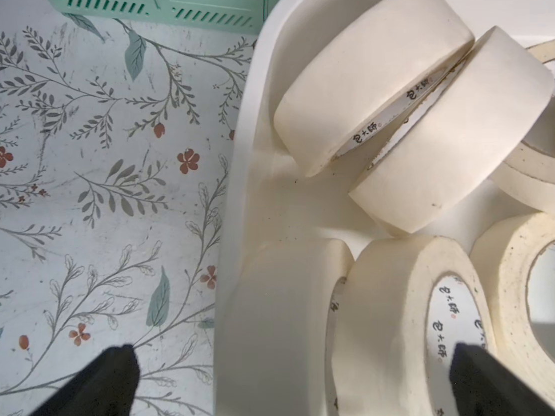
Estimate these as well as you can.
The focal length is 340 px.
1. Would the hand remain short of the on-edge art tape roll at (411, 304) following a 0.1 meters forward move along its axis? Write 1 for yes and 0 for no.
0
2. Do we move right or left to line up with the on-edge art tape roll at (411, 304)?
right
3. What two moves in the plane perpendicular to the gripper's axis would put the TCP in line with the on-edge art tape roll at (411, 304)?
0.053 meters to the right; 0.026 meters down
